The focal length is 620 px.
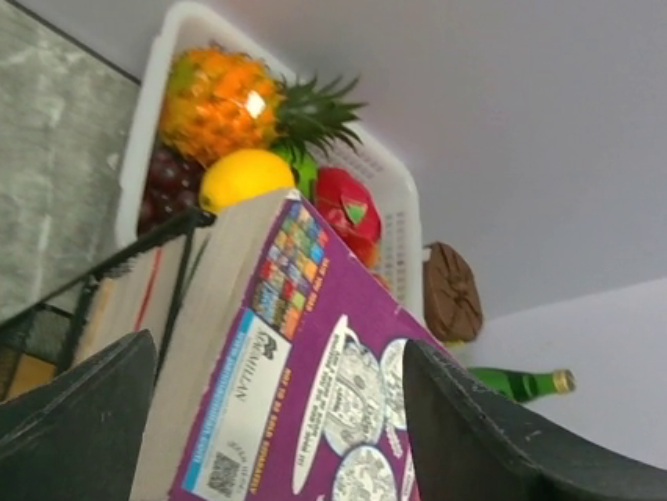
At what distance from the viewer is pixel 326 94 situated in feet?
1.88

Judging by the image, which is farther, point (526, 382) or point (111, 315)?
point (526, 382)

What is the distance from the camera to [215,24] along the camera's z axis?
52.7 centimetres

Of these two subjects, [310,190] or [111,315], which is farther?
[310,190]

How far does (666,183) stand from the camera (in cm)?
66.9

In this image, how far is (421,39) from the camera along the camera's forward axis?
53.8cm

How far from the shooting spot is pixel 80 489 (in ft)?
0.32

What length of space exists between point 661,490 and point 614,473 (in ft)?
0.03

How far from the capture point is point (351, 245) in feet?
1.97

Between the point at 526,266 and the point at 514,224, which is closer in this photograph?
the point at 514,224

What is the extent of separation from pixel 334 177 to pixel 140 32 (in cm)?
23.3

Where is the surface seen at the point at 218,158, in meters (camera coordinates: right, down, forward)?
(-0.097, -0.077, 0.514)

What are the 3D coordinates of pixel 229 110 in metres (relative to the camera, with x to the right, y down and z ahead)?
(-0.084, -0.113, 0.496)

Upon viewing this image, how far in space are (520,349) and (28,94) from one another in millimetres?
734

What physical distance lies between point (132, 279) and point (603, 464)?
0.820 feet

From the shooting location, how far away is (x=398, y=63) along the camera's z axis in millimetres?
565

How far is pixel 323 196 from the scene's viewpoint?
0.63 metres

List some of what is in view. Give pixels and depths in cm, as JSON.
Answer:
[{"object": "purple book", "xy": [320, 432], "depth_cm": 24.8}]
